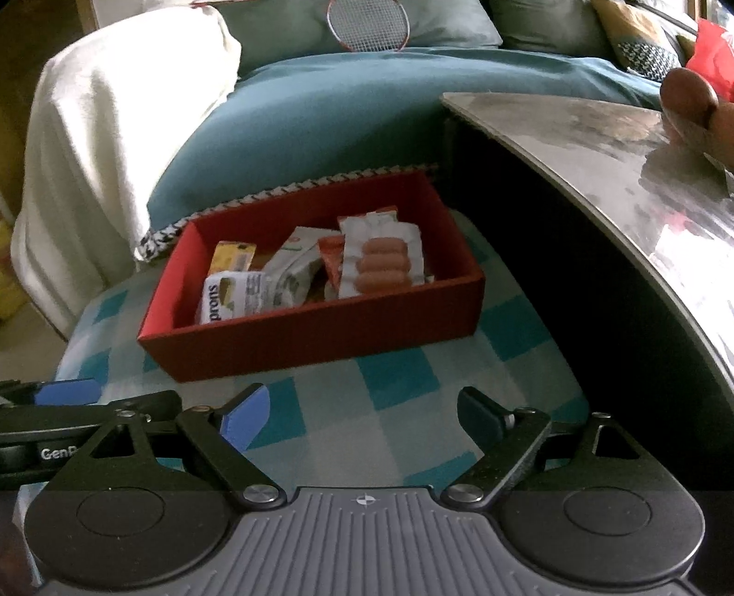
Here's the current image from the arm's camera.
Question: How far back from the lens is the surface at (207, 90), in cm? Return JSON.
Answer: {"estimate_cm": 45}

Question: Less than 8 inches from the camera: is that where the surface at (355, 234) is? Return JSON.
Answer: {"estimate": false}

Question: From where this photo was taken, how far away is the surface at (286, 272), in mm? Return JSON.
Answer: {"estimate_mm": 309}

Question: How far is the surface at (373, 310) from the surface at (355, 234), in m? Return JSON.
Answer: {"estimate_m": 0.09}

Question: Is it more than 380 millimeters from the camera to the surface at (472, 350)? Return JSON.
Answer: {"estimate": false}

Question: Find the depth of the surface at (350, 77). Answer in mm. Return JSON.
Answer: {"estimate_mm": 418}

